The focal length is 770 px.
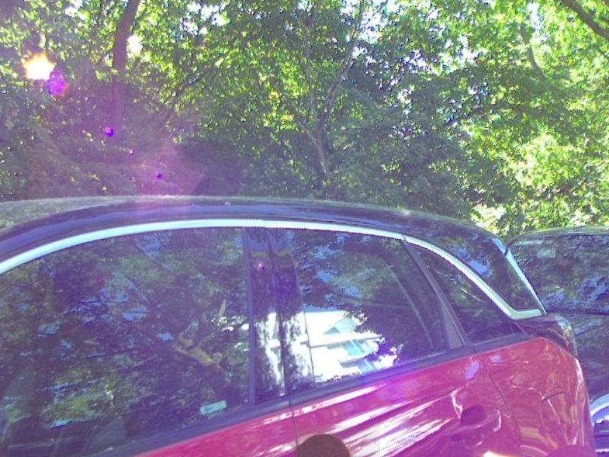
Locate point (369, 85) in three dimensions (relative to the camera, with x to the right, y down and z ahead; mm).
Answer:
(842, -1844, 10474)

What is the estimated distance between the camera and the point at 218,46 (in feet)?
32.0

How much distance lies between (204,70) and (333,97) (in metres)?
1.85

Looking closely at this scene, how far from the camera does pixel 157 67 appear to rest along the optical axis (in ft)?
32.1

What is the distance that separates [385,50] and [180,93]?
2.84 meters

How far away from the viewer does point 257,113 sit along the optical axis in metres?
11.9

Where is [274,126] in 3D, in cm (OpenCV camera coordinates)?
(-51, -157, 1220)

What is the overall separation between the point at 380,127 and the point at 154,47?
12.6 feet

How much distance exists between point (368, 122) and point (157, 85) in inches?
148

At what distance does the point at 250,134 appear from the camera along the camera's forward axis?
12195 millimetres

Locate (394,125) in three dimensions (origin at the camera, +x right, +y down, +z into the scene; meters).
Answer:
(0.91, -1.03, 8.16)

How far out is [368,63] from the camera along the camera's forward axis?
36.0 feet

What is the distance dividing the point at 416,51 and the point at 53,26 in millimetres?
6092

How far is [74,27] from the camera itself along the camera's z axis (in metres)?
5.78

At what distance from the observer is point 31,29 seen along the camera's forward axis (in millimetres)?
4704

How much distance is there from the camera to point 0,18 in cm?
439

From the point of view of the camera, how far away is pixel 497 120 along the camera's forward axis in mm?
11111
